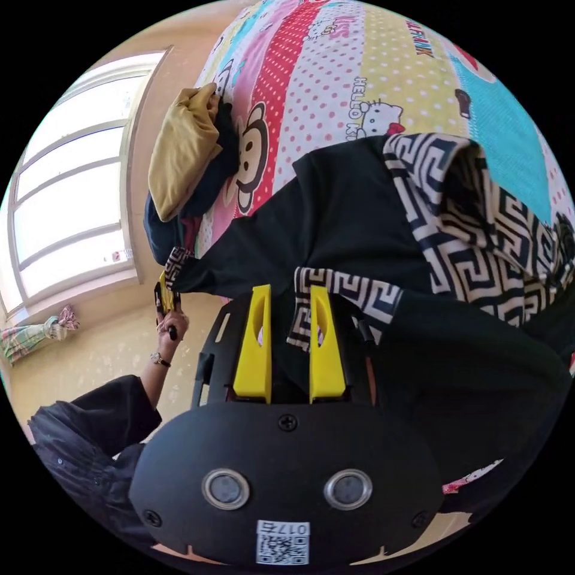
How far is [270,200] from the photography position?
0.720 ft

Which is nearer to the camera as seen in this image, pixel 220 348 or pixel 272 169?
pixel 220 348

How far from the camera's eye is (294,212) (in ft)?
0.64

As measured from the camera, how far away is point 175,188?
0.26 meters

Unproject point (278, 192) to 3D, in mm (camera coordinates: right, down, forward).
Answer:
(-14, -137, 206)

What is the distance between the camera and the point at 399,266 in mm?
127

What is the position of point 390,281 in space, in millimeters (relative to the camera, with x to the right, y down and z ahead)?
(90, -10, 133)

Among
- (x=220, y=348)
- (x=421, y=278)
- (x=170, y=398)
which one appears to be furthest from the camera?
(x=170, y=398)

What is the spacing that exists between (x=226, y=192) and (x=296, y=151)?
218 millimetres

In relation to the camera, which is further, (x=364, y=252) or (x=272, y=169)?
(x=272, y=169)

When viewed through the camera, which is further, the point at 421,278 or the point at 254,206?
the point at 254,206

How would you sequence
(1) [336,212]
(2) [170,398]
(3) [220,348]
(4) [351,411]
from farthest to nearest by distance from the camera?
(2) [170,398] > (1) [336,212] > (3) [220,348] > (4) [351,411]

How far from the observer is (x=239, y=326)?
0.280 feet

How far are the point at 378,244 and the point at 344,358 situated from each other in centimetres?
11.1

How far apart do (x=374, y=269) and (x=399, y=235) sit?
0.04 metres

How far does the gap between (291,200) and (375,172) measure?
0.350ft

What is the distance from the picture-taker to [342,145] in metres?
0.12

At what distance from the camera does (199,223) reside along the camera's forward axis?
0.46m

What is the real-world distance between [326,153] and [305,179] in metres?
0.04

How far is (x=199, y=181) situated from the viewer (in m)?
0.28

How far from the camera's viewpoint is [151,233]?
0.40m

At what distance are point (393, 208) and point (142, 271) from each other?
1.59 meters

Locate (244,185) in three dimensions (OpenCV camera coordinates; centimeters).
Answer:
(-8.2, -19.8, 26.8)
